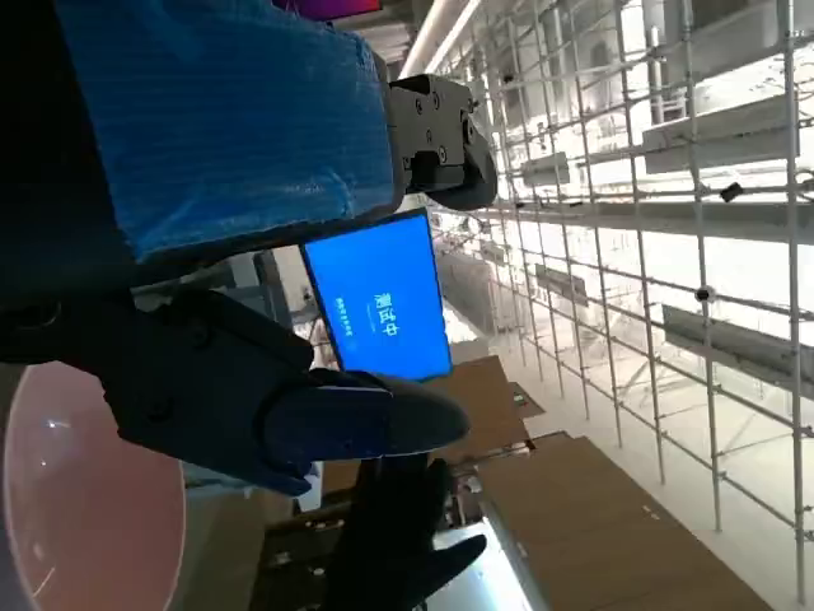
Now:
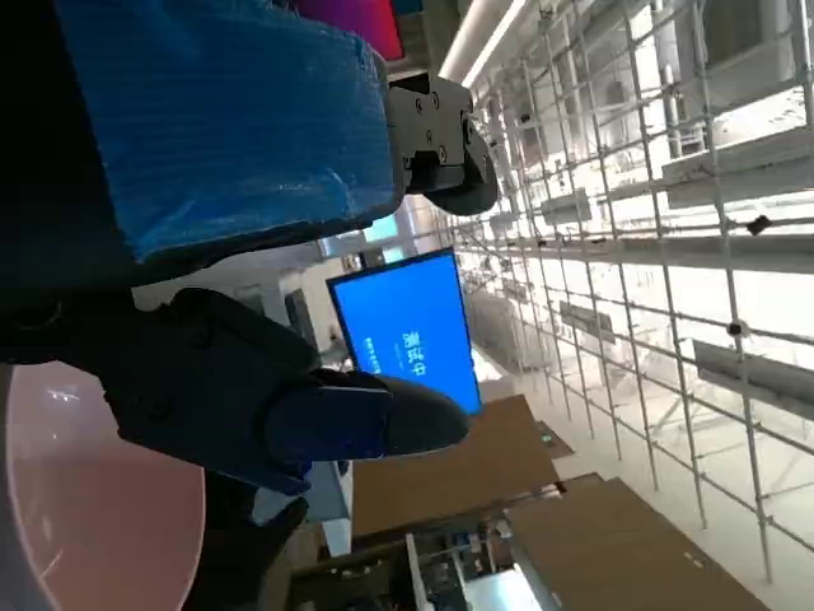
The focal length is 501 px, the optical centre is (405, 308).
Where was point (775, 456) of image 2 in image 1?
[732, 416]
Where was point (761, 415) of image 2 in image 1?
[722, 378]
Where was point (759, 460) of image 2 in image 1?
[717, 419]
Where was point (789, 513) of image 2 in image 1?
[741, 469]
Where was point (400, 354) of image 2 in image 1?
[371, 315]
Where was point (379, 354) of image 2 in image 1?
[351, 314]
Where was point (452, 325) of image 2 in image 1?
[424, 286]
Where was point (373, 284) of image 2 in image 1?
[345, 243]
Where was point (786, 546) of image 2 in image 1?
[736, 499]
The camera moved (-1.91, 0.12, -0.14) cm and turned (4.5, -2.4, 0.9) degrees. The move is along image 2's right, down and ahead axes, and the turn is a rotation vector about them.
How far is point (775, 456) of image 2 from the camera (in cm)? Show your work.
Same point in image 1: (732, 416)
Lens distortion: small
Without the rotation = (732, 416) rotated by (-4.5, 2.4, -0.9) degrees = (772, 456)
Parallax in x = 772 − 775 = -3 px, too small to triangulate
Estimated depth ≈ 294.3 cm
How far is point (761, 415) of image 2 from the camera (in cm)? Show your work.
Same point in image 1: (722, 378)
Lens distortion: small
Without the rotation = (722, 378) rotated by (-4.5, 2.4, -0.9) degrees = (758, 416)
Parallax in x = 758 − 761 = -3 px, too small to triangulate
Estimated depth ≈ 299.5 cm
